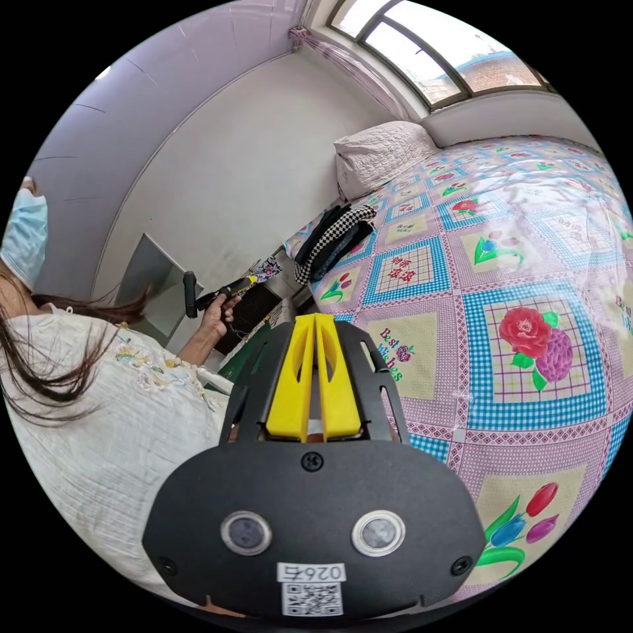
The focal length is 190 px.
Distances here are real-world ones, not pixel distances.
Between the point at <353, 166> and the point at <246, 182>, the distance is 3.6 feet.
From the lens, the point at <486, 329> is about 0.7 feet away.
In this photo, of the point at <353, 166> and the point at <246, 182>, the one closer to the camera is the point at <353, 166>.
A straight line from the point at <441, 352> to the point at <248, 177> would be 7.1 feet long.
